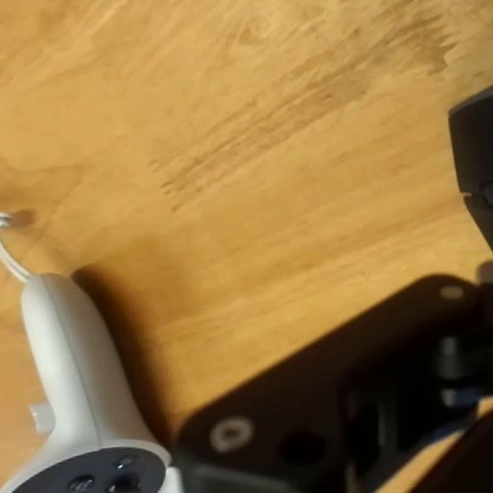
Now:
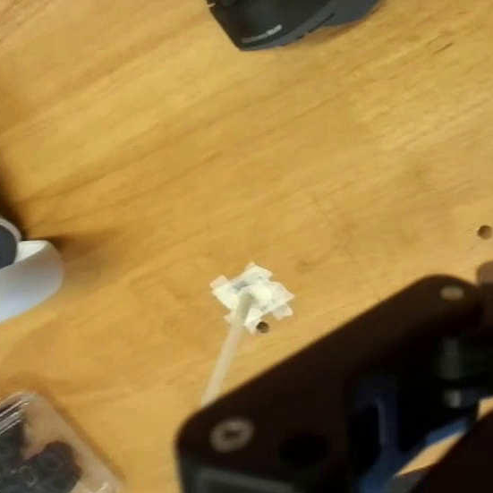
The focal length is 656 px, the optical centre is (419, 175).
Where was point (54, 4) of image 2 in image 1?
[245, 169]
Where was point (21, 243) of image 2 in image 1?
[169, 469]
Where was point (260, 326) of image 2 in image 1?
out of view
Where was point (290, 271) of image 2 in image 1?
out of view
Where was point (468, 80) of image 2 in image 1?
out of view
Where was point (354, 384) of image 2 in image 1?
on the gripper
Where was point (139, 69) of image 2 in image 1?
[347, 268]
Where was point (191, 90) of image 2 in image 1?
hidden
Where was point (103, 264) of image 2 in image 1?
out of view
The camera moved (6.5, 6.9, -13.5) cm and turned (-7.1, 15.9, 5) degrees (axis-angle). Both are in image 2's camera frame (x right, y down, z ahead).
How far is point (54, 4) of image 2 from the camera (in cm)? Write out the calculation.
In image 1: (245, 169)
Lens distortion: small
With the camera's turn undone = (245, 169) rotated by (7.1, -15.9, -5) degrees = (23, 107)
Disparity in y = 107 - 4 = 103 px
Pixels from centre = 107 - 175 = -68 px
Depth = (focal length · move down - pixels from centre · move ahead) / disparity = (656 · 6.9 - (-68) · (-13.5)) / 103 = (4526.4 - 918) / 103 = 3608.4 / 103 = 35.0 cm
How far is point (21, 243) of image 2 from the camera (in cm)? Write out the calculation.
In image 1: (169, 469)
Lens distortion: small
With the camera's turn undone = (169, 469) rotated by (7.1, -15.9, -5) degrees = (-21, 443)
Disparity in y = 443 - 243 = 200 px
Pixels from centre = 443 - 175 = 268 px
Depth = (focal length · move down - pixels from centre · move ahead) / disparity = (656 · 6.9 - 268 · (-13.5)) / 200 = (4526.4 - (-3618)) / 200 = 8144.4 / 200 = 40.7 cm
